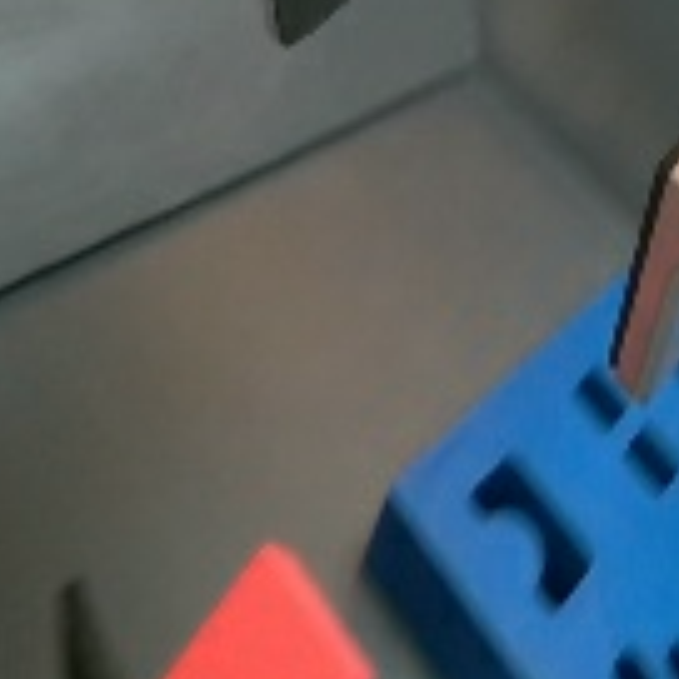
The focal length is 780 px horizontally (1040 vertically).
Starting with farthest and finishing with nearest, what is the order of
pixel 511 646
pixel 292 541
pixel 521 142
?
pixel 521 142
pixel 292 541
pixel 511 646

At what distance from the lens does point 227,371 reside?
15.57 inches

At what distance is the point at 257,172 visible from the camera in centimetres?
47.2

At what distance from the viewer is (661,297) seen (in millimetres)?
116

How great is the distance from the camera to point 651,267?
0.115 metres

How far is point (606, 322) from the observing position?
0.401 metres

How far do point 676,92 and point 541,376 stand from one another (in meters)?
0.226

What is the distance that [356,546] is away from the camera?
36.2cm

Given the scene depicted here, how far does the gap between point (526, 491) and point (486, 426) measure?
0.091 ft

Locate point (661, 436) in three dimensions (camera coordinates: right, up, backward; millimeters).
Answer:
(158, -36, -368)

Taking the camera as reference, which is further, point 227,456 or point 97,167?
point 97,167

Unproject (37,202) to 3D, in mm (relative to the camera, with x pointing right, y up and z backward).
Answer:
(-145, 50, -392)

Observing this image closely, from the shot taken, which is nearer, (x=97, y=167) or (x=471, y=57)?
(x=97, y=167)

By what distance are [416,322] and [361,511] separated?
10.3 cm

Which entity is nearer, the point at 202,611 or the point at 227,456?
the point at 202,611

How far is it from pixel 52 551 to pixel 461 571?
0.545ft

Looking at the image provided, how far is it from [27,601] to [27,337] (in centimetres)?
10.1

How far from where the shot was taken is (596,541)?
32.8 centimetres

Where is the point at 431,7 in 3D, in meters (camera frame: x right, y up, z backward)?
(0.068, 0.181, -0.557)

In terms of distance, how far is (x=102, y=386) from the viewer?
37.6 cm

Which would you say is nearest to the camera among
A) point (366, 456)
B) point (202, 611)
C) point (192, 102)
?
point (202, 611)

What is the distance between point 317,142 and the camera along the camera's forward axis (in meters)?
0.501

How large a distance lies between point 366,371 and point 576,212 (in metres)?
0.203
